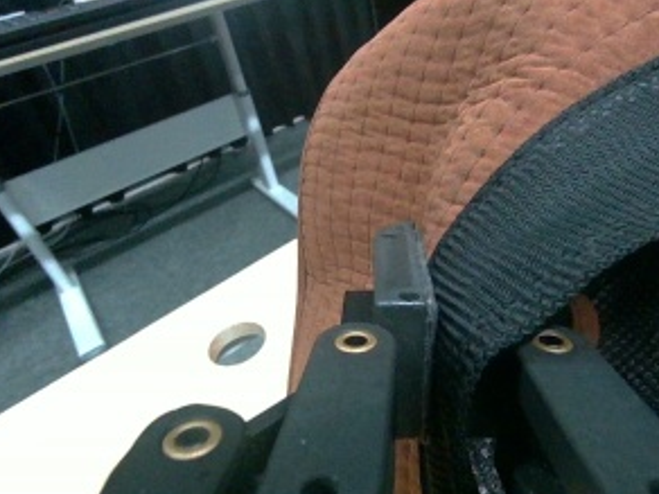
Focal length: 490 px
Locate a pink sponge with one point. not in this picture
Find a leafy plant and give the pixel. not in this picture
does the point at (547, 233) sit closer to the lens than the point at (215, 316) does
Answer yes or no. yes
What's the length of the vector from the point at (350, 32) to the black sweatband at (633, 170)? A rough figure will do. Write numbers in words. two thousand four hundred fifty-eight millimetres
